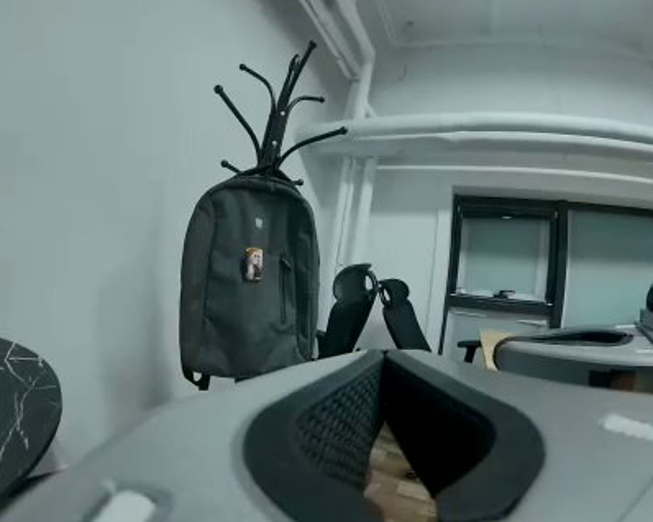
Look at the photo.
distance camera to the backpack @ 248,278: 21.5in
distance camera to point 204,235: 20.5in
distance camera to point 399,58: 66.0in
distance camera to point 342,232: 73.5in
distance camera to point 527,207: 60.5in
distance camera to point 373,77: 69.6in
